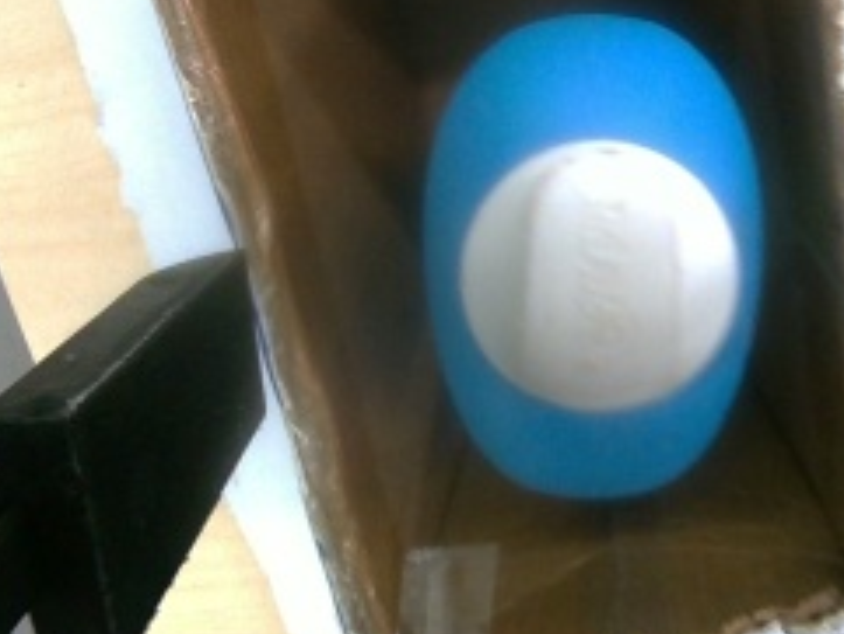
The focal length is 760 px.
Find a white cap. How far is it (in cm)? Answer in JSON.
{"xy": [597, 257], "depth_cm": 8.5}
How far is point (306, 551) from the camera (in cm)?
33.0
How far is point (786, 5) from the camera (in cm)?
12.0
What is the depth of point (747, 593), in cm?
13.7
